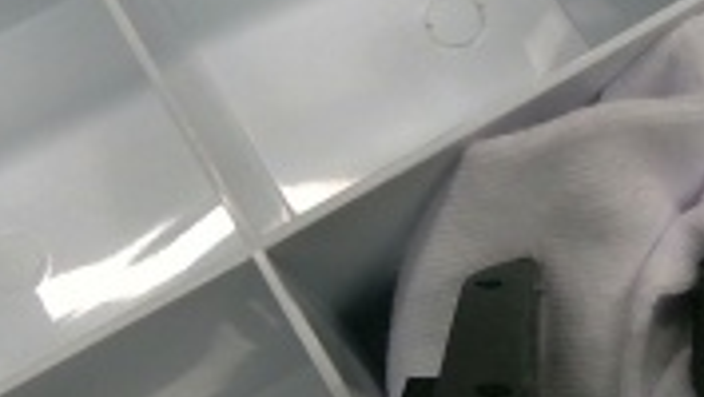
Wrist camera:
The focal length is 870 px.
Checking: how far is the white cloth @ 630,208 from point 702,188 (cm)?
Around 2.7 cm.
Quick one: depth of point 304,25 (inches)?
I'd estimate 9.1 in.
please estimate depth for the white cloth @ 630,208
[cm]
That's 10.8 cm.
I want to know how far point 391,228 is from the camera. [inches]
Its depth is about 6.1 in.
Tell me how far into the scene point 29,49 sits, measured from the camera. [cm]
Close to 24.9 cm.
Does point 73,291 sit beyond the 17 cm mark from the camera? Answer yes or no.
yes
